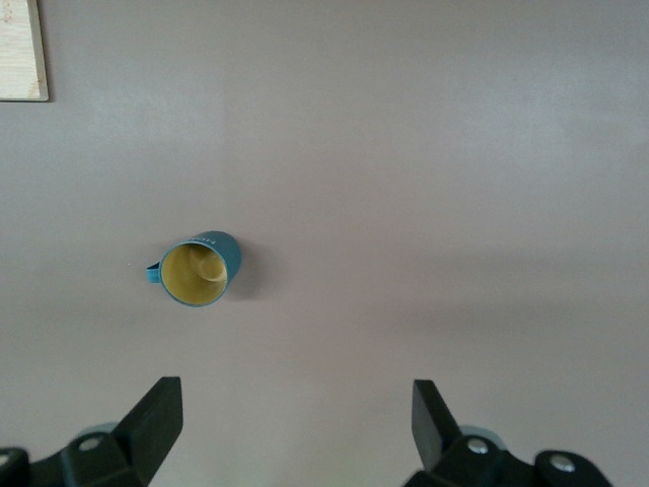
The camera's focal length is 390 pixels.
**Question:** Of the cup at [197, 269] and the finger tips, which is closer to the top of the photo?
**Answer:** the cup at [197, 269]

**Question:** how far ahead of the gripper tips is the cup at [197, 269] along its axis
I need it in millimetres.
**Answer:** 387 mm

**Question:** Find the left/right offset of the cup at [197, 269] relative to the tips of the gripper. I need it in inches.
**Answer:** left by 6.6 in

